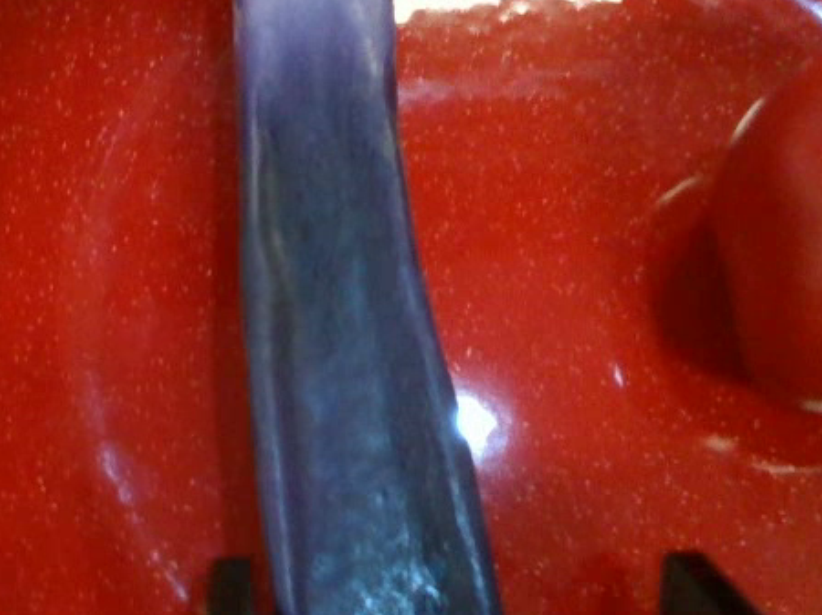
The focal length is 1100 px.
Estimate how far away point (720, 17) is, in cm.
23.6
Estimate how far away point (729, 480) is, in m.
0.218
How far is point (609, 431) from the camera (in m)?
0.220
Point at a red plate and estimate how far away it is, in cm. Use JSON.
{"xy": [61, 416], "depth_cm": 21.6}
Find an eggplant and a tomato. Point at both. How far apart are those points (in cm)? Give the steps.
Eggplant: at (382, 570), depth: about 18.9 cm
Tomato: at (775, 183), depth: about 18.6 cm
Difference across the image: about 9.2 cm
Depth difference = 18.9 - 18.6 = 0.3 cm
Total distance = sqrt(difference across the image^2 + depth difference^2) = sqrt(9.2^2 + 0.3^2) = 9.2 cm
